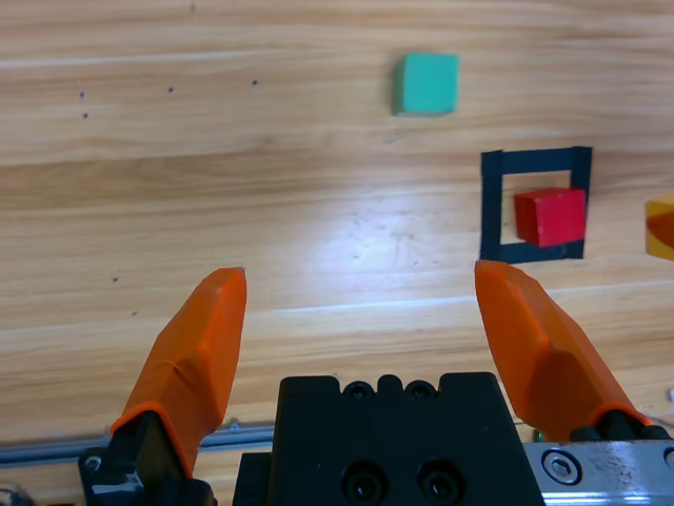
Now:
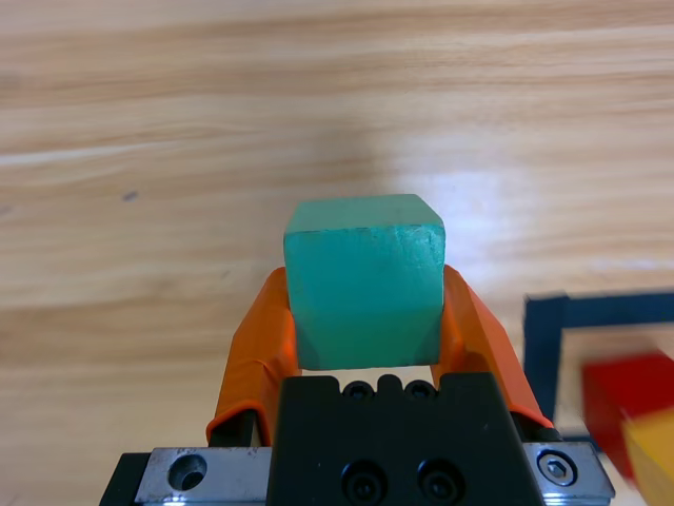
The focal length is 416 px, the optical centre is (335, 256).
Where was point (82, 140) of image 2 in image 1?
[229, 47]
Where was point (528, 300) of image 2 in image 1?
[482, 154]
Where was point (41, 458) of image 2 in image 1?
[162, 275]
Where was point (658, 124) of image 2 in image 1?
[543, 53]
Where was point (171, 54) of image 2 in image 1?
[289, 0]
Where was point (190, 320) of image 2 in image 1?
[282, 166]
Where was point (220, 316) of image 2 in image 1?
[301, 163]
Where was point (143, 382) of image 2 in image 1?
[245, 211]
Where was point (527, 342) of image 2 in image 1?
[483, 181]
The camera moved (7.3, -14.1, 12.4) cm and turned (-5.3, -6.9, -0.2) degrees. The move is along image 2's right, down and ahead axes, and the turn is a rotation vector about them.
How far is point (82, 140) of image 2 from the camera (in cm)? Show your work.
In image 1: (229, 47)
Lens distortion: small
Corrected for the turn = (229, 47) rotated by (5.3, 6.9, 0.2) degrees = (278, 2)
Parallax in x = 278 - 82 = 196 px
Pixels from centre = 278 - 335 = -57 px
Depth = (focal length × move right - pixels from centre × move ahead) / parallax = (416 × 7.3 - (-57) × 12.4) / 196 = (3036.8 - (-706.8)) / 196 = 3743.6 / 196 = 19.1 cm
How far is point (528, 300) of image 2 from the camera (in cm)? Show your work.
In image 1: (482, 154)
Lens distortion: small
Corrected for the turn = (482, 154) rotated by (5.3, 6.9, 0.2) degrees = (547, 106)
Parallax in y = 106 - 300 = -194 px
Pixels from centre = 106 - 256 = -150 px
Depth = (focal length × move down - pixels from centre × move ahead) / parallax = (416 × (-14.1) - (-150) × 12.4) / (-194) = (-5865.6 - (-1860)) / (-194) = -4005.6 / (-194) = 20.6 cm
